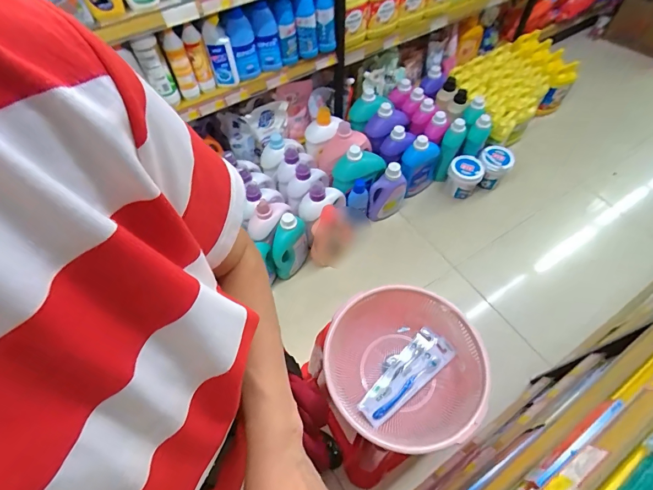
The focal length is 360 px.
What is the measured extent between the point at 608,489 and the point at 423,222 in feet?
4.371

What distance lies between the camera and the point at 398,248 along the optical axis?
165.0 centimetres

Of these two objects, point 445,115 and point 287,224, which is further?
point 445,115

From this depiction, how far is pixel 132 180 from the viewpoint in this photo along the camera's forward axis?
0.176 metres

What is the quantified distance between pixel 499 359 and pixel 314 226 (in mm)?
862

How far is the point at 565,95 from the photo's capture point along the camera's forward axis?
1821 mm

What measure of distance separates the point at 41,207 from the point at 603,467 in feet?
1.844

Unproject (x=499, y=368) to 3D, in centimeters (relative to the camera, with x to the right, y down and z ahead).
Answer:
(65.1, 46.4, 136.0)

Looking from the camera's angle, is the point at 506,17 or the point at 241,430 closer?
the point at 241,430

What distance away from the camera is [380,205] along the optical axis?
1.528m

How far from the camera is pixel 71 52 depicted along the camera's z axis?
6.07 inches

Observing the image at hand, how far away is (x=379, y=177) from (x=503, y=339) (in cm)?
78.9

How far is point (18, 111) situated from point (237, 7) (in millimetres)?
1209

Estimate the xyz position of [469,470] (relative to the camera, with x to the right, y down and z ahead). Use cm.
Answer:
(32.2, 50.8, 81.5)

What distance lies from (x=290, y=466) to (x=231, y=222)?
198 millimetres

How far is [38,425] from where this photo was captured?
0.157 metres

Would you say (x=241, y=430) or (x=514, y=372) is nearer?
(x=241, y=430)

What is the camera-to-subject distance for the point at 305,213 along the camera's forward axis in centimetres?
137.9

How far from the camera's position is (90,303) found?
16.9cm

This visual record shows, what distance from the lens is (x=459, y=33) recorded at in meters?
1.939

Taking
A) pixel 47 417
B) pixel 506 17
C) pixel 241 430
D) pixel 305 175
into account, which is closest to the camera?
pixel 47 417

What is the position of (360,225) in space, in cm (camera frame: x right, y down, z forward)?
(15.1, -8.7, 161.1)

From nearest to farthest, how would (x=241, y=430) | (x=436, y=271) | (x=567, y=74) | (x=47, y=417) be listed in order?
(x=47, y=417), (x=241, y=430), (x=436, y=271), (x=567, y=74)
